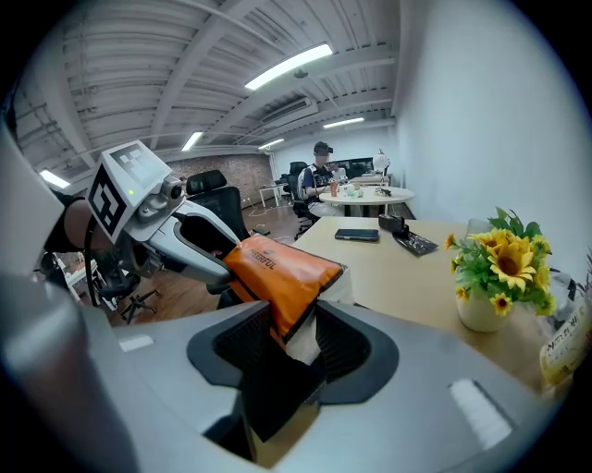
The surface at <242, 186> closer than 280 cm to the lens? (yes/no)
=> No
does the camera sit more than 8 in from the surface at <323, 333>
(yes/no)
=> No
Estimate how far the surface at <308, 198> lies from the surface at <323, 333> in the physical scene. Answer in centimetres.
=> Approx. 186.9 cm
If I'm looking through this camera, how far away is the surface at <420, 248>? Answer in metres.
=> Approx. 0.349 m
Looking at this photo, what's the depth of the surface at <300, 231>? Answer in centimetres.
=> Approx. 256.8 cm
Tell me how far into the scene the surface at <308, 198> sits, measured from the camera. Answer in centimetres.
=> Approx. 187.4 cm
